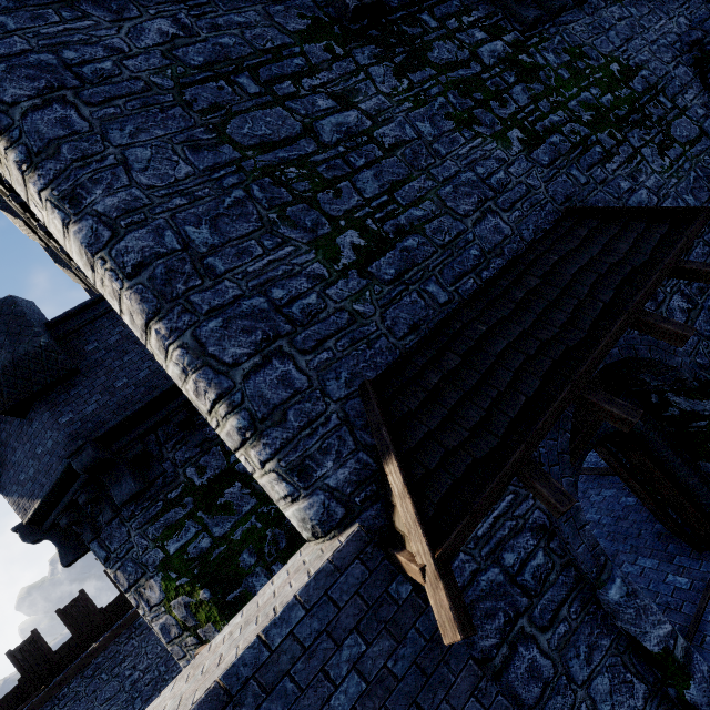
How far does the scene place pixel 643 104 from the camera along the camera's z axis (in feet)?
21.9

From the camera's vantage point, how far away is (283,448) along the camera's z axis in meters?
3.45

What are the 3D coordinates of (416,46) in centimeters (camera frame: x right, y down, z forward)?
(96, -483, 555)

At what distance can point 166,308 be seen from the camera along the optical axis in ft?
11.7

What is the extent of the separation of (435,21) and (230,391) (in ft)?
22.3

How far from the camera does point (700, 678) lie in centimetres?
346

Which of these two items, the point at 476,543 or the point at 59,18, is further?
the point at 59,18

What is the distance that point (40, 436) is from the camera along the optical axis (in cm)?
694

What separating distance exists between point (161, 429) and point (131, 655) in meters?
12.9

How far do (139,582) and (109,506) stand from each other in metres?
1.97

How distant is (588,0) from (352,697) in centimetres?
1200

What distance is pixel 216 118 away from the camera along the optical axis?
4.25 meters

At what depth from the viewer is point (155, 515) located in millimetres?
7188

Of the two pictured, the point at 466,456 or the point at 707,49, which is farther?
the point at 707,49

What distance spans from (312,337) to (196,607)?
22.9 ft

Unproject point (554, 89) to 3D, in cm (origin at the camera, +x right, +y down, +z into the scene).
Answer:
(343, -458, 611)

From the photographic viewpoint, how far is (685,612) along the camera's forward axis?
518 cm

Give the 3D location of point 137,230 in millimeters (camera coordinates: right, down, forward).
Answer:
(-2224, -1273, 3621)

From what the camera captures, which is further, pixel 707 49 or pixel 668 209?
pixel 707 49

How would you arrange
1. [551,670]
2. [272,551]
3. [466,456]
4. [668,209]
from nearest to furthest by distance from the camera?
1. [466,456]
2. [551,670]
3. [668,209]
4. [272,551]

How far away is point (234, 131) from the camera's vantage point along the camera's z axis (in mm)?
4258

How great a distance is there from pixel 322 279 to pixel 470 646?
3894 mm

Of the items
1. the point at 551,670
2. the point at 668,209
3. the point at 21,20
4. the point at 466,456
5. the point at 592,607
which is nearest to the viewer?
the point at 466,456
